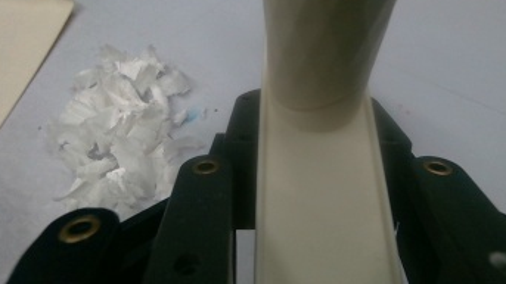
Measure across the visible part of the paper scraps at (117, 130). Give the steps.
True size ≈ 7.6 cm
Edge pixels: (52, 122), (169, 137)
Apparent size = sqrt((169 - 52)^2 + (137 - 122)^2) = 118 px
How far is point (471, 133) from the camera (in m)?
0.20
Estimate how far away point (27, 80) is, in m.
0.24
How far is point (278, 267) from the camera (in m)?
0.06
